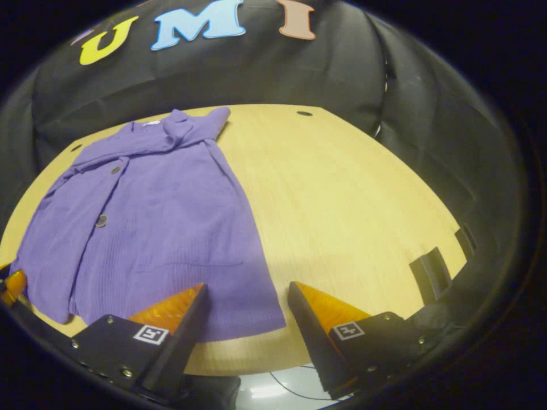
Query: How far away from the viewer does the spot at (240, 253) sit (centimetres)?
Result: It's 16.1 centimetres away.
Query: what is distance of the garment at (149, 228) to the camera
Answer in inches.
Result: Roughly 6.4 inches from the viewpoint.
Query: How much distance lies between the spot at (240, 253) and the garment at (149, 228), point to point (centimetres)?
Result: 10.6 centimetres or so.
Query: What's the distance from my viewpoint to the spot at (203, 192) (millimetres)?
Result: Somewhere near 210 millimetres.
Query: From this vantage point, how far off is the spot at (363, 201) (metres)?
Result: Approximately 0.236 metres.
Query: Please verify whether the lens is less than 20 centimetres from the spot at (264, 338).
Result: yep
